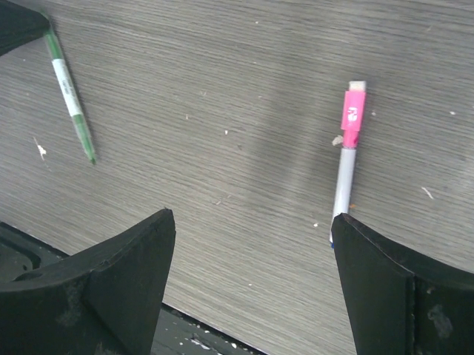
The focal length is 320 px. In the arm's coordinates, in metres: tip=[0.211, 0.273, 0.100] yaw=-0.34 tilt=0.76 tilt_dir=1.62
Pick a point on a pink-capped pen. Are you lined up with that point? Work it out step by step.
Pink-capped pen: pixel (355, 94)
Where the gripper would land if lowered straight down: (296, 185)
Offset right in the image ≈ 0.039 m
Offset up in the image ≈ 0.061 m
Image right, in the arm's axes = (cos(yaw), sin(yaw)) = (cos(-0.34), sin(-0.34)) = (0.943, -0.333)
Image up, in the arm's axes = (-sin(yaw), cos(yaw)) = (0.333, 0.943)
Move = offset right × image right + offset up × image up = 0.039 × (0.943, -0.333) + 0.061 × (0.333, 0.943) = (0.057, 0.045) m
New position = tip + move = (0.211, 0.273) + (0.057, 0.045) = (0.268, 0.318) m
Length of the move = √(0.057² + 0.045²) = 0.073 m
Lined up (within 0.02 m)? 0.073 ≥ 0.02, so no
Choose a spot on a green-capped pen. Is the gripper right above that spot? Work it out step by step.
Green-capped pen: pixel (65, 81)
Where the gripper would land if lowered straight down: (296, 185)
Offset right in the image ≈ -0.202 m
Offset up in the image ≈ 0.081 m
Image right, in the arm's axes = (cos(yaw), sin(yaw)) = (cos(-0.34), sin(-0.34)) = (0.943, -0.333)
Image up, in the arm's axes = (-sin(yaw), cos(yaw)) = (0.333, 0.943)
Move = offset right × image right + offset up × image up = -0.202 × (0.943, -0.333) + 0.081 × (0.333, 0.943) = (-0.164, 0.144) m
New position = tip + move = (0.211, 0.273) + (-0.164, 0.144) = (0.047, 0.417) m
Length of the move = √((-0.164)² + 0.144²) = 0.218 m
Lined up (within 0.02 m)? 0.218 ≥ 0.02, so no
